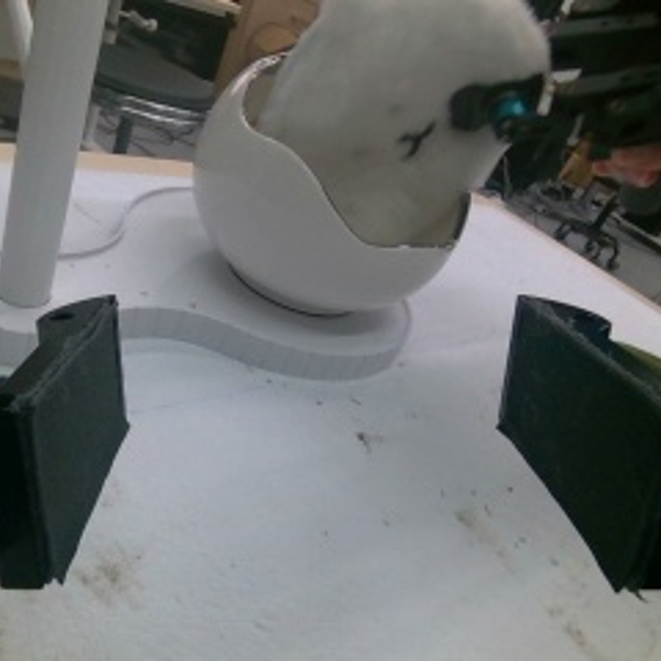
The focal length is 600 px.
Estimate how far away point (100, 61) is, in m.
1.092
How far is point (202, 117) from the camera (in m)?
1.134
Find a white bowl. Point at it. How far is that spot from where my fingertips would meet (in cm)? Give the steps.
Where the fingertips would meet: pixel (313, 370), depth ≈ 11.4 cm
White bowl: pixel (296, 254), depth ≈ 25.6 cm
Ahead = object depth − fingertip depth = 25.6 − 11.4 = 14.2 cm
Right of the fingertips ≈ 0.5 cm
Down from the fingertips ≈ -4.0 cm
Total distance = √(ahead² + right² + down²) = √(14.2² + 0.5² + (-4.0)²) = 14.8 cm
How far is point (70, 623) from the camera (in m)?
0.151
